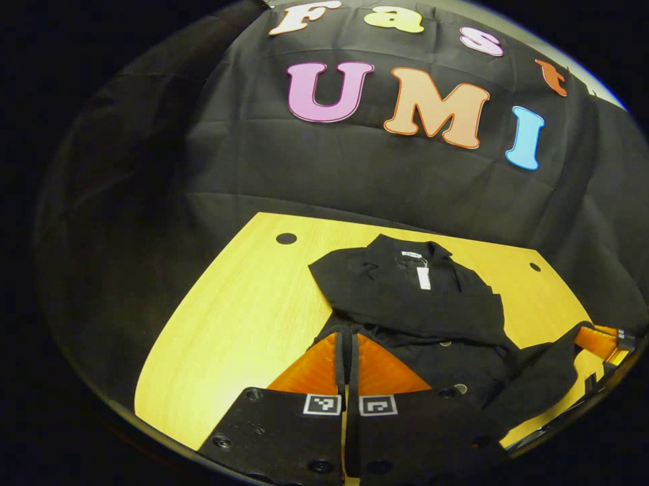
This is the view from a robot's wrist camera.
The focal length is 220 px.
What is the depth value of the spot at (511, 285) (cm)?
39.1 centimeters
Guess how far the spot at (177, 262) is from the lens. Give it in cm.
76.3 centimeters
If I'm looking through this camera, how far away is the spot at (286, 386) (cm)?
7.6 centimeters
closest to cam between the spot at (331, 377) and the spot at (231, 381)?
The spot at (331, 377)
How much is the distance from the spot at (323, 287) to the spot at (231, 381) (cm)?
23.3 centimeters
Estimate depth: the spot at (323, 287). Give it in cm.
36.2 centimeters
